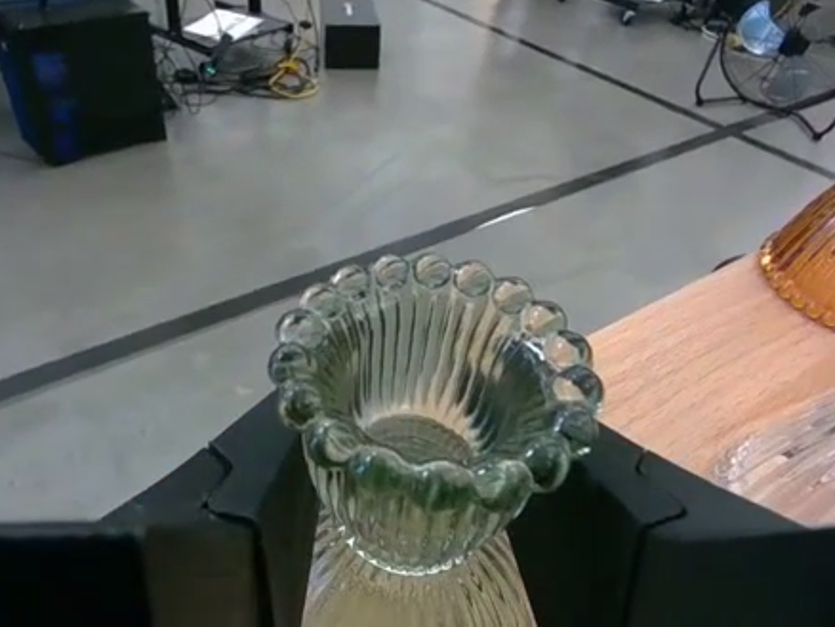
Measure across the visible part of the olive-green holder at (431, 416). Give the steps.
Actual size ≈ 3.2 cm
Opposite edges: (302, 440), (591, 440)
Size in pixels = 591 - 302 = 289 px
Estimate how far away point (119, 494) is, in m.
1.241
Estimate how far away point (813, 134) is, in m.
2.608
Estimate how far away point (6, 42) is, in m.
1.957
